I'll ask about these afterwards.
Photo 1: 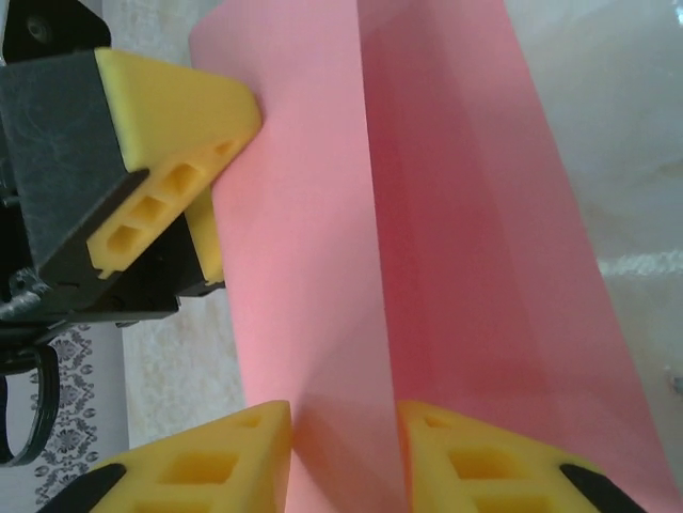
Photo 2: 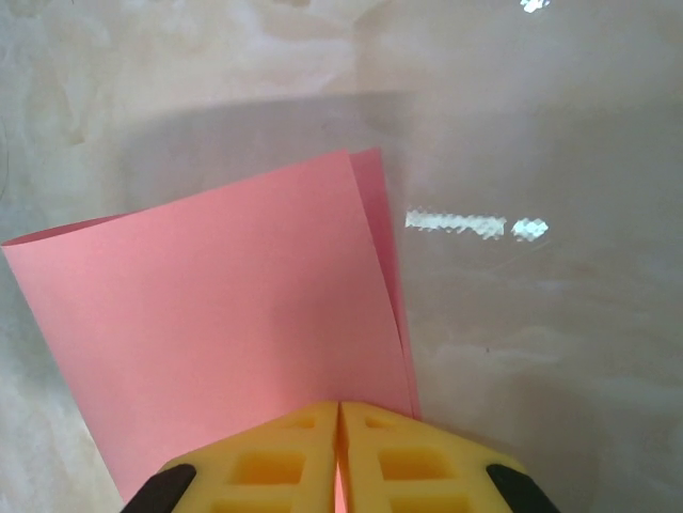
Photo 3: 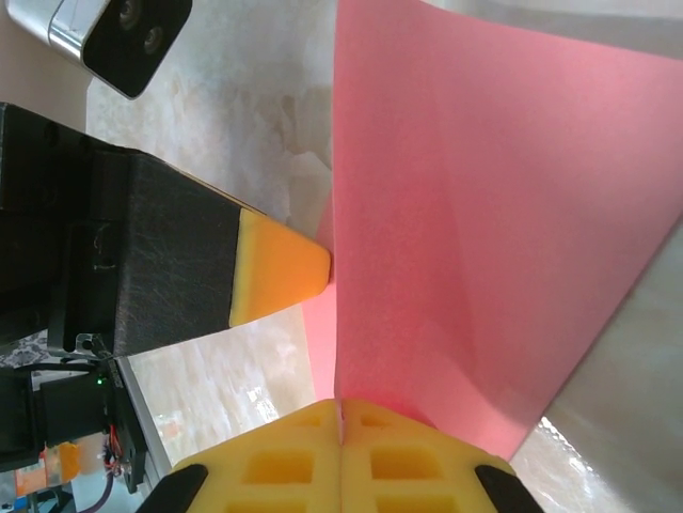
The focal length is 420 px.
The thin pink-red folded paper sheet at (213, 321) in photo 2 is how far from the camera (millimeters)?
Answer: 107 millimetres.
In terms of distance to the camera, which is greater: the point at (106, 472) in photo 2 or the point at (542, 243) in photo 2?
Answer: The point at (106, 472) in photo 2.
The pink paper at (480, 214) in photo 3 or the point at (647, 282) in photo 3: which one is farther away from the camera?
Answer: The pink paper at (480, 214) in photo 3.
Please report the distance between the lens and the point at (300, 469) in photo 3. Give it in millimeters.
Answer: 71 millimetres.
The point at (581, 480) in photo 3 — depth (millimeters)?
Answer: 87 millimetres.
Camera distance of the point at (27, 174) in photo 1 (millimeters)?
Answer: 87 millimetres.
